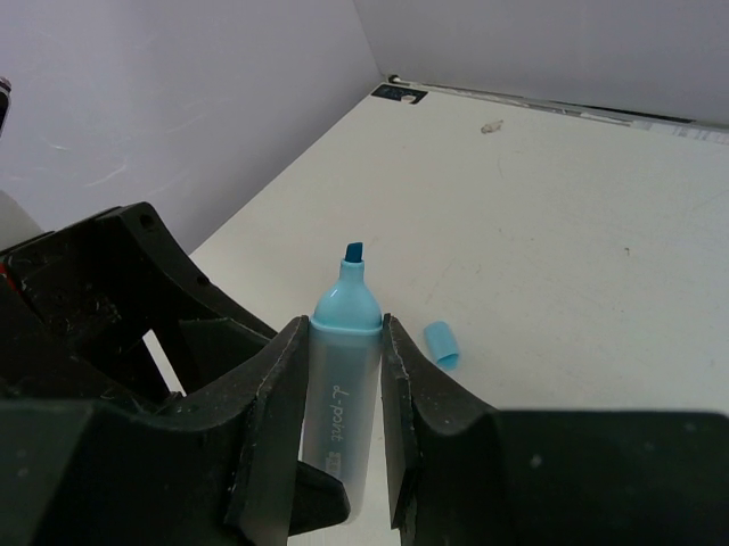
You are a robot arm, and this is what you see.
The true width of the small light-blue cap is 2.6 cm.
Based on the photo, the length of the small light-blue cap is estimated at 4.5 cm.
